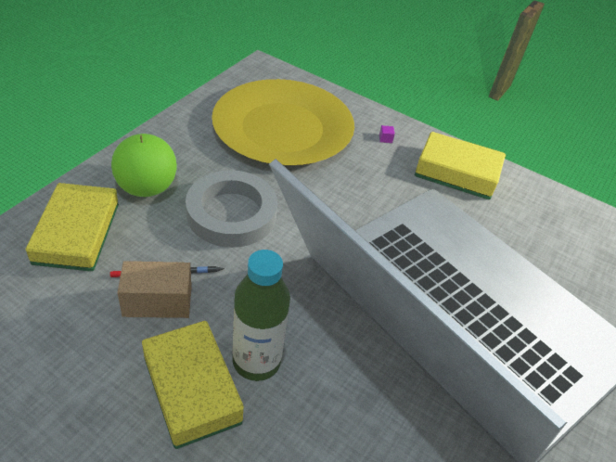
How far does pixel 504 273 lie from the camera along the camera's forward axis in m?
0.731

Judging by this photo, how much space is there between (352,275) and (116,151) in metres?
0.342

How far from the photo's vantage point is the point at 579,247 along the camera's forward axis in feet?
2.604

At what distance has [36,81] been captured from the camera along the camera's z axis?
7.337 ft

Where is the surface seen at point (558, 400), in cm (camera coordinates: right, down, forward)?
(25.0, 17.0, 62.0)

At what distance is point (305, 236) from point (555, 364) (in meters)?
0.294

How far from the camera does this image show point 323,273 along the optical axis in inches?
28.16

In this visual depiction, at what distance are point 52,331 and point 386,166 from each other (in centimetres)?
49.5

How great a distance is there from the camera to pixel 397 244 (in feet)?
2.438

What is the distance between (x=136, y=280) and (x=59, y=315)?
97 mm

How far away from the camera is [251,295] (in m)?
0.522

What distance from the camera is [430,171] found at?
2.754 feet

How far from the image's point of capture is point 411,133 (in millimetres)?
926

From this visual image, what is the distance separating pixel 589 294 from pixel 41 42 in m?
2.377

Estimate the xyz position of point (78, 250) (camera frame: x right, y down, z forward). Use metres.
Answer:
(-0.258, 0.022, 0.661)

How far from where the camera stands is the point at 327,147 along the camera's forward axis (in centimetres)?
86.2

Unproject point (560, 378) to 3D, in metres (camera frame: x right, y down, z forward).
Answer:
(0.259, 0.152, 0.637)

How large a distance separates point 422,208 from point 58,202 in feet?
1.501
